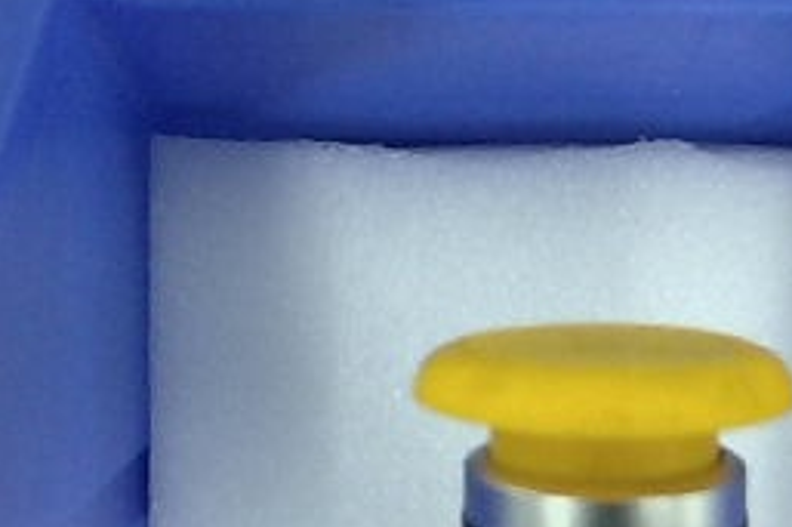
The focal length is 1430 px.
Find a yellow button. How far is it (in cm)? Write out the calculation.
Pixel: (599, 408)
Edge pixels: (439, 411), (787, 411)
Size in pixels = 787 - 439 = 348 px
Physical size: about 3.7 cm
Depth = focal length * physical size / size in pixels = 1430 * 3.7 / 348 = 15.2 cm
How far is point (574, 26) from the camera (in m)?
0.204
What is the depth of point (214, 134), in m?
0.234
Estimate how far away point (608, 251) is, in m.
0.237
